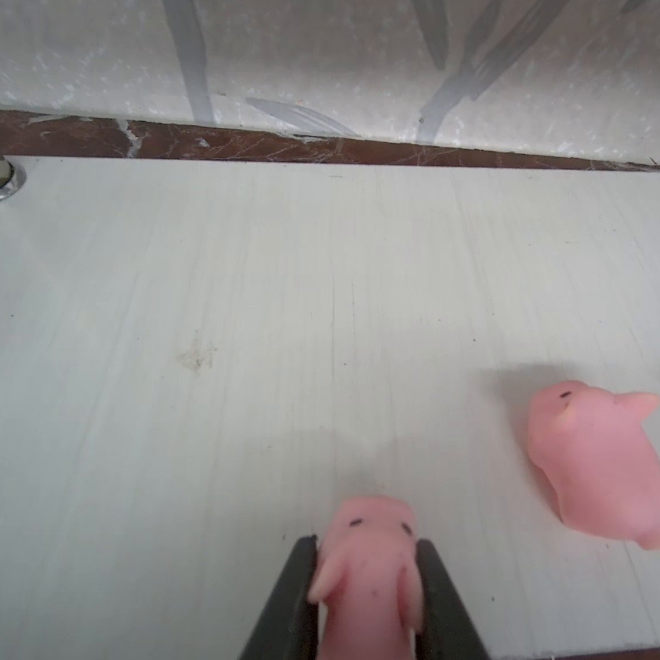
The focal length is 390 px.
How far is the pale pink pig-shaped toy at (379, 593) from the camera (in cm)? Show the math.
True span ≈ 2.2 cm
Edge pixels: (308, 593), (422, 593)
Apparent span = 422 - 308 = 114 px
Distance from the camera = focal length × true span / apparent span = 390 × 2.2 / 114 = 7.5 cm
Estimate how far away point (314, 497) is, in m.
0.120
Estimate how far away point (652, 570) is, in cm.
11.7
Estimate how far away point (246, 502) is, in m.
0.118
